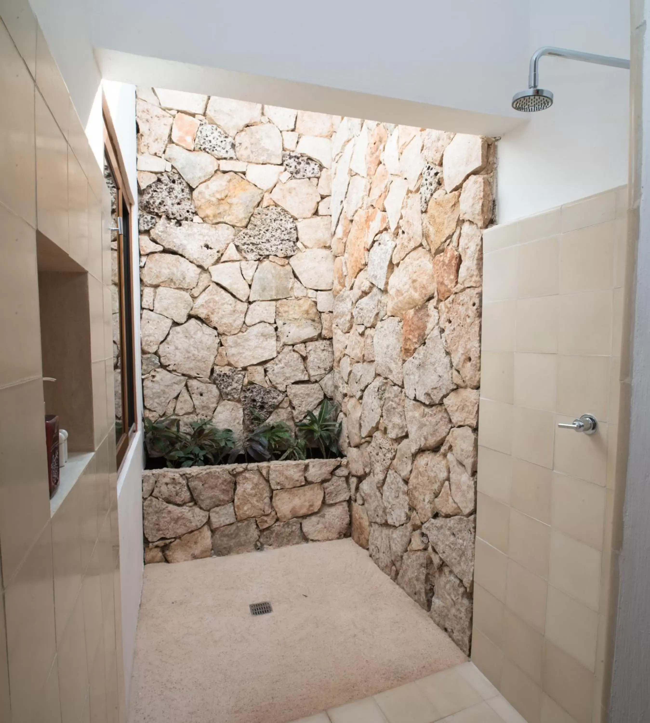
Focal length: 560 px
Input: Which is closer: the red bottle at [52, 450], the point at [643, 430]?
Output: the point at [643, 430]
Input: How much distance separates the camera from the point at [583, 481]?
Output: 1.69 metres
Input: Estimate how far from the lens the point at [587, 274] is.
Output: 1.67 metres
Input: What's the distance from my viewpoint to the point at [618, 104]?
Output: 1.58 metres
